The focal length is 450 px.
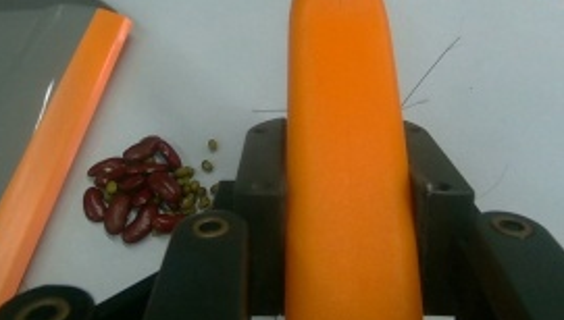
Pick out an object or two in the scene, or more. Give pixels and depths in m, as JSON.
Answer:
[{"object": "handle", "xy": [342, 142], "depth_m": 0.086}, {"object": "beans", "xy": [138, 194], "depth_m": 0.180}]

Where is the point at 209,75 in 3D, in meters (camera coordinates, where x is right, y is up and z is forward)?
(-0.035, 0.041, 0.216)

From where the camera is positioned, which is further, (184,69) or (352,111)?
(184,69)

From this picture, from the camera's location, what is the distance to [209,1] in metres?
0.239

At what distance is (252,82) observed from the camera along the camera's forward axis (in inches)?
8.46

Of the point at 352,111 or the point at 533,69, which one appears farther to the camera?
the point at 533,69

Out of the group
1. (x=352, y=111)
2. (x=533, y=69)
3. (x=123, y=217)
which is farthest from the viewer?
(x=533, y=69)

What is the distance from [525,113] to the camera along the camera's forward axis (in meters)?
0.211

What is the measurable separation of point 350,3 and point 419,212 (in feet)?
0.178

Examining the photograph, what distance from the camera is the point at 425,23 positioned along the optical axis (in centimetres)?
23.7

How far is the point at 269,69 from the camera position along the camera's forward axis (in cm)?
21.9

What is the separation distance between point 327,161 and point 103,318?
0.045m

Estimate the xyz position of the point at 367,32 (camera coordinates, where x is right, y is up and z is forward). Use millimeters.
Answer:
(19, 29, 100)

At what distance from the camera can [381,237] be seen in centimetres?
7.8

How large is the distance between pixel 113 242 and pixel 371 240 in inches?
5.07

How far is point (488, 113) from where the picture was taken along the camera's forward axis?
8.30 inches

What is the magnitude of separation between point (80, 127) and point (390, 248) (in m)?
0.160

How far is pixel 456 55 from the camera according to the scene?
22.7 centimetres
